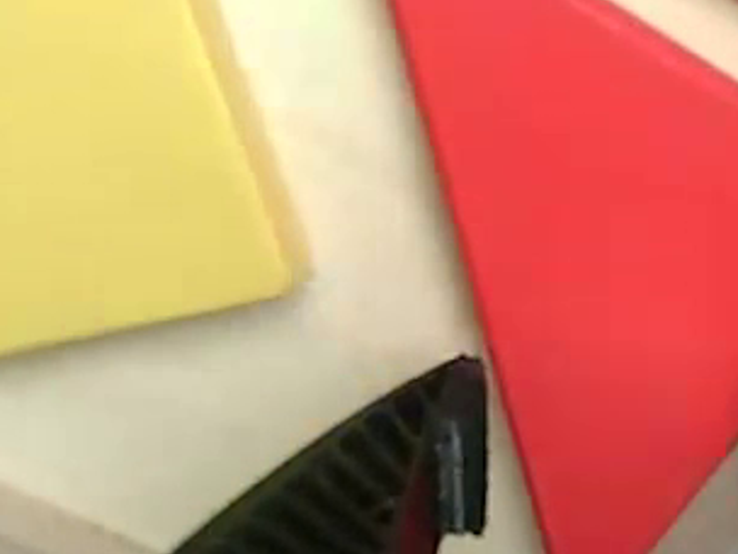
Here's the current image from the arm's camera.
Q: How far is point column 309, row 193 from where the picture was taken? Give it in m.
A: Depth: 0.124 m.
Q: How far is point column 571, row 30 from where the picture was taken? Give it in m.
A: Depth: 0.104 m.
Q: How far is point column 734, row 424 from where the picture was taken? Give it in m.
A: Depth: 0.121 m.
Q: How far is point column 112, row 74 from where the picture was taken? Give it in m.
A: Depth: 0.112 m.
Q: How far is point column 176, row 331 from where the picture was taken? Give it in m.
A: Depth: 0.134 m.
Q: How far is point column 714, row 25 from where the picture was taken? Give it in m.
A: Depth: 0.108 m.
Q: So how far away from us is point column 246, row 93 in this picture? Give it in m.
A: I'd say 0.118 m.
